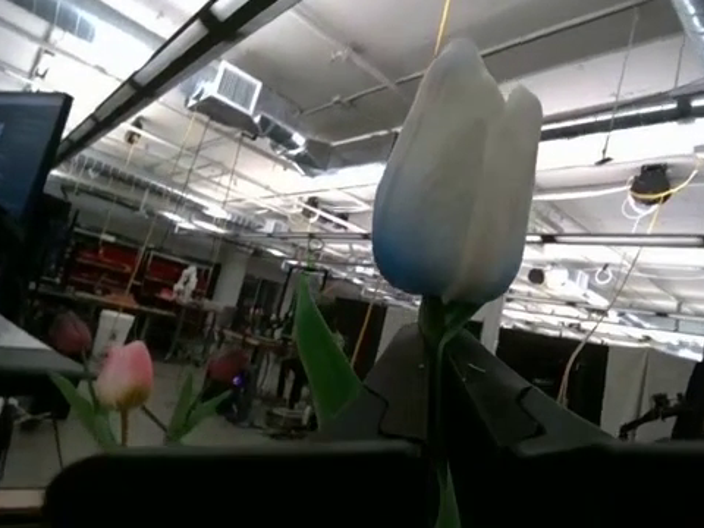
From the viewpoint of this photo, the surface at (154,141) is 5.48 meters away.
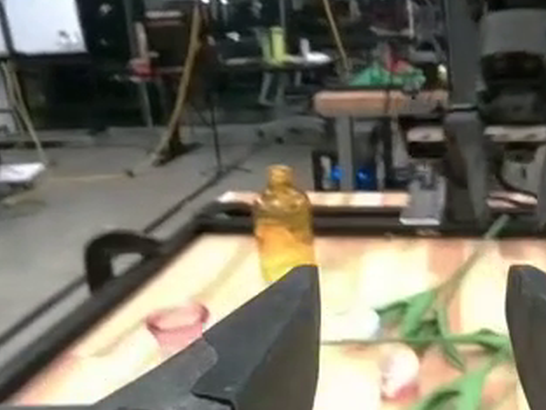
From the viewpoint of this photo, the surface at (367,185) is 2.57 meters away.
